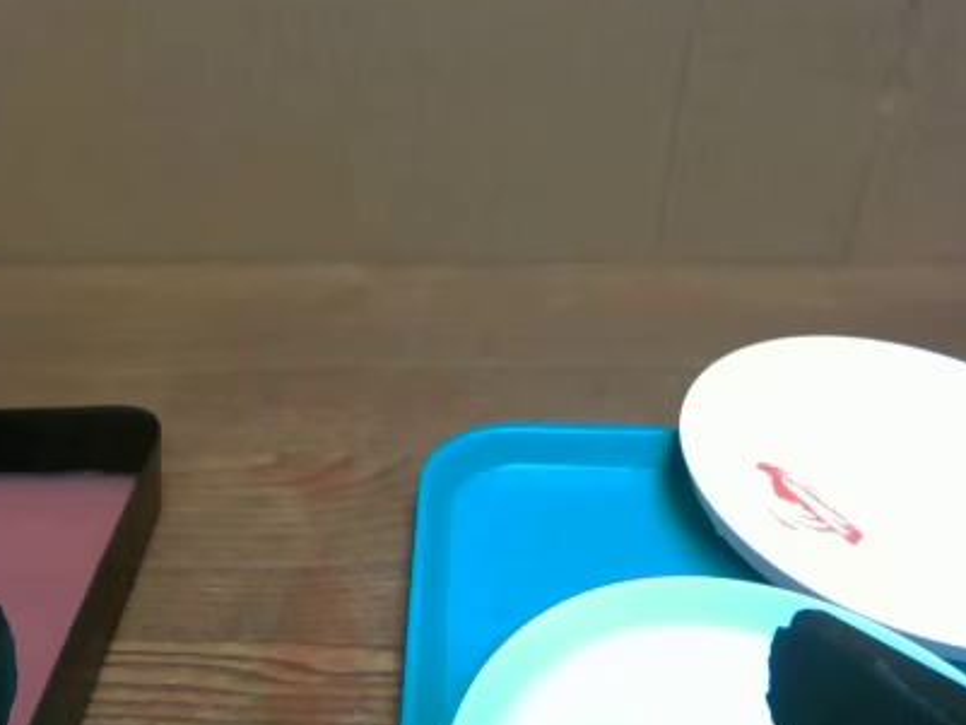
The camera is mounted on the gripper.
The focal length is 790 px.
fingertips to the tray located at <562, 511> along approach axis: 218 millimeters
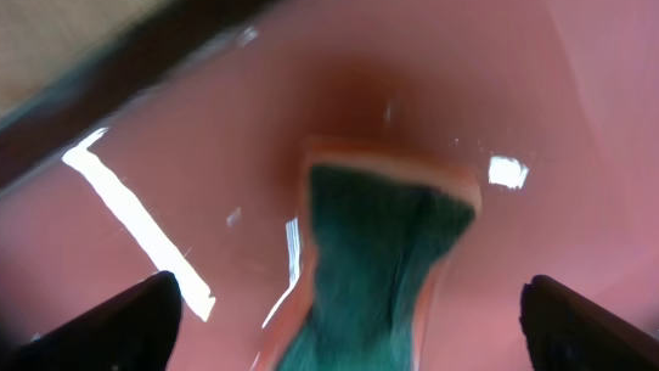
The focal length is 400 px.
fingertips to the green sponge located at <371, 260> along approach axis: 12 millimeters
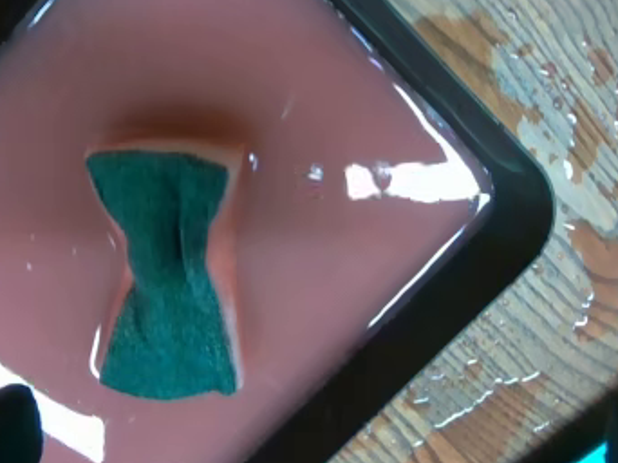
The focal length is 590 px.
fingertips to the green sponge located at <161, 188> along approach axis: 104 millimeters
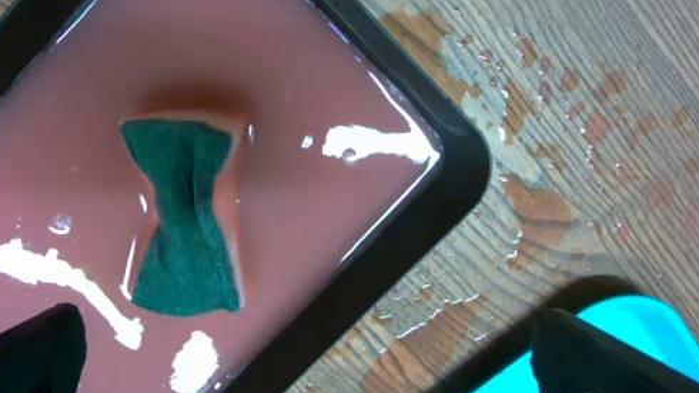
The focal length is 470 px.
fingertips to the green sponge located at <180, 149> along approach axis: 104 millimeters
